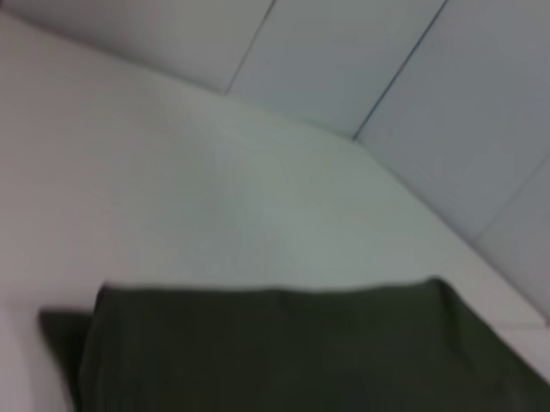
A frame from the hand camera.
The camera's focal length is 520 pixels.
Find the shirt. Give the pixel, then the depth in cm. (300, 352), 42 cm
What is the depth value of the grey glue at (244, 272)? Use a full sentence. I don't see the grey glue anywhere in the frame.
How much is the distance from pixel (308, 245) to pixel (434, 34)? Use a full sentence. The direct distance between pixel (308, 245) and pixel (434, 34) works out to 68 cm.
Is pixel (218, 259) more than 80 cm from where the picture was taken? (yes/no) no
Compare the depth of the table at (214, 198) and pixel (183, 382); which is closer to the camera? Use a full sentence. Looking at the table at (214, 198) and pixel (183, 382), what sits nearer the lens is pixel (183, 382).
